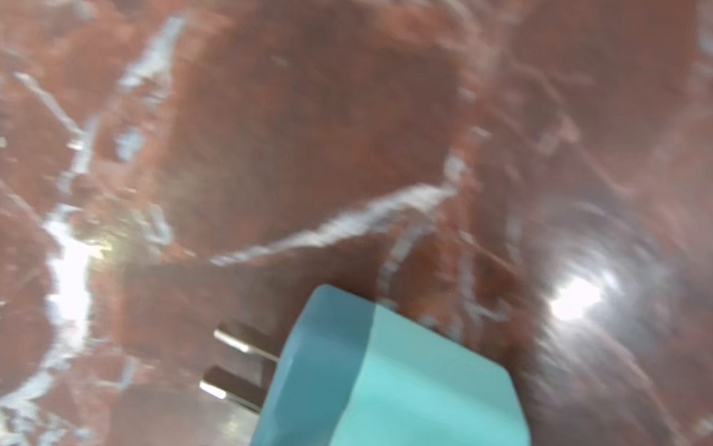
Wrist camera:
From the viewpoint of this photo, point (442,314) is 4 inches away.
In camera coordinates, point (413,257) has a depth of 4 inches.
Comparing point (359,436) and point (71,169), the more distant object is point (71,169).
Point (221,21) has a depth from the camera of 3 inches.
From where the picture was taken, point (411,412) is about 3 inches away.
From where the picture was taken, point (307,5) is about 3 inches away.
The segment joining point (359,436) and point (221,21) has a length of 3 inches.
